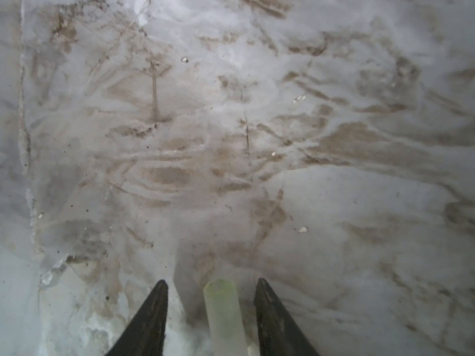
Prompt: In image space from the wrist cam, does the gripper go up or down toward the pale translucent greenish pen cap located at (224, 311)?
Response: Down.

